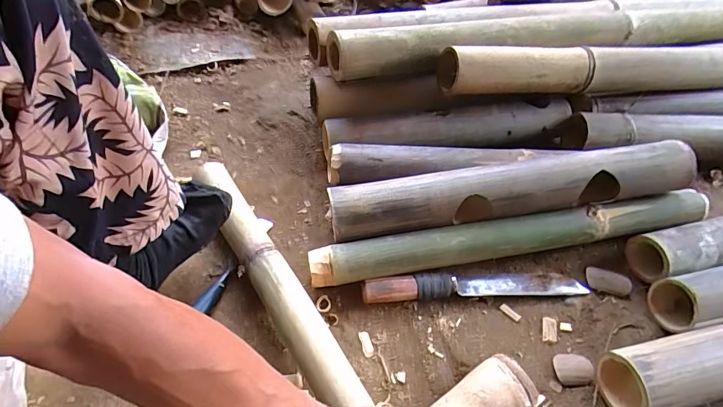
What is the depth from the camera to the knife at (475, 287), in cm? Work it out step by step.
Edges: (362, 290), (579, 281)
True size across the view ≈ 33.0 cm
Size in the image = √((579 - 362)² + (290 - 281)²) = 217 px
Focal length ≈ 420 px
Distance from the camera = focal length · true size / size in the image = 420 · 33.0 / 217 = 63.9 cm
